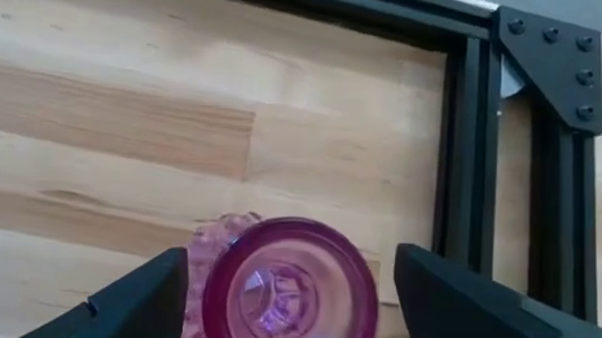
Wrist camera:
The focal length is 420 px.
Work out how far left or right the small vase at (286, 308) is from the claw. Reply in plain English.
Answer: The TCP must translate sideways to align with the small vase at (286, 308), by 0.3 centimeters left.
